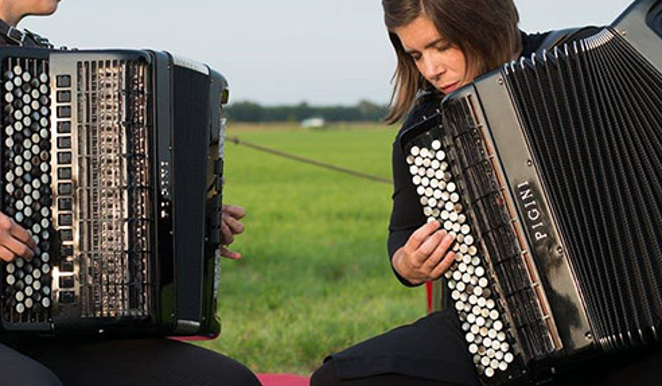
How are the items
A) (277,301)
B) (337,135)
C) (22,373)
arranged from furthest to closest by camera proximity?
1. (337,135)
2. (277,301)
3. (22,373)

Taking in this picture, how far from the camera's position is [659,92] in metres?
3.22

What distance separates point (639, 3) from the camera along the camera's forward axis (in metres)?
3.23

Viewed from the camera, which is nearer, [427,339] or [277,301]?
[427,339]

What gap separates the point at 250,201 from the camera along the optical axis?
21174 millimetres

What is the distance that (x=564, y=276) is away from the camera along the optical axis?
319 cm

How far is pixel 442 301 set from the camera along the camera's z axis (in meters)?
3.84

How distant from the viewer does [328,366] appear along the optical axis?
134 inches

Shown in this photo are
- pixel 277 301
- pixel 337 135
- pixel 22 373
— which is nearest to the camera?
pixel 22 373

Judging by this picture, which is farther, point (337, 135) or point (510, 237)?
point (337, 135)

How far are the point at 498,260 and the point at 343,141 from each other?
4146 centimetres

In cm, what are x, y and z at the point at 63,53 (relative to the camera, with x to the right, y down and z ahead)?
(-62, -33, 318)

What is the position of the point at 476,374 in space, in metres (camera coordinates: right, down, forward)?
(0.35, 0.44, 3.31)

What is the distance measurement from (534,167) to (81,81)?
1077 millimetres

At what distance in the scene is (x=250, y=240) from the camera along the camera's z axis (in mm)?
13946

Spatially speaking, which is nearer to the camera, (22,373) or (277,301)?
(22,373)

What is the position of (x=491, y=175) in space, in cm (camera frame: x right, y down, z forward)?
(38, -4, 323)

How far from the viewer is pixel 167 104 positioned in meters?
3.28

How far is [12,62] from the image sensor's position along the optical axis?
3115 mm

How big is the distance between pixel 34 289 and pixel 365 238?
11.1 meters

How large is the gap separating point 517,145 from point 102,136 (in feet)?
3.19

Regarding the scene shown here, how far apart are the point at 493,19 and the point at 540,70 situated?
365mm

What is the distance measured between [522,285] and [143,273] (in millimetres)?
893
